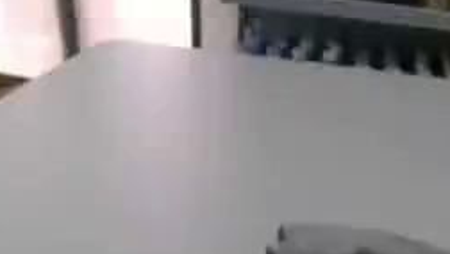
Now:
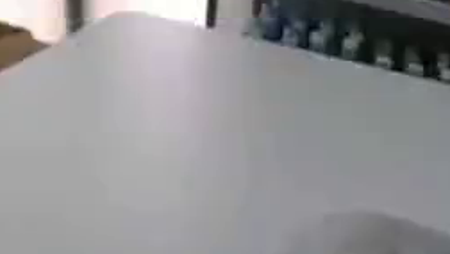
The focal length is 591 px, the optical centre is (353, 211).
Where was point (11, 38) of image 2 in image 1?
[14, 87]
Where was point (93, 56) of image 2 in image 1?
[83, 83]
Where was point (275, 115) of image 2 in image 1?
[243, 112]
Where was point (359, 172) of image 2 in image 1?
[315, 149]
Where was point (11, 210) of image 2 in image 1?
[25, 197]
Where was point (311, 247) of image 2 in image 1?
[270, 206]
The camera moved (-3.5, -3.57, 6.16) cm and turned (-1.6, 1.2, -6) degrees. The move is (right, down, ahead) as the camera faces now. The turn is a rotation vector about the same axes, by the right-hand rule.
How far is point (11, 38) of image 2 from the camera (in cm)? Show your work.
Match in image 1: (14, 87)
Lens distortion: small
Without the rotation = (14, 87) rotated by (1.6, -1.2, 6) degrees = (11, 32)
Parallax in y = 32 - 38 = -6 px, too small to triangulate
Depth by eye ~ 180.5 cm
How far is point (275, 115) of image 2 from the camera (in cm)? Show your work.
Match in image 1: (243, 112)
Lens distortion: small
Without the rotation = (243, 112) rotated by (1.6, -1.2, 6) degrees = (241, 83)
Parallax in x = 241 - 275 = -34 px
Pixels from centre = 241 - 353 = -112 px
Depth = (focal length * move right - pixels from centre * move ahead) / parallax = (591 * (-3.5) - (-112) * 6.16) / (-34) = (-2068.5 - (-689.92)) / (-34) = -1378.58 / (-34) = 40.5 cm
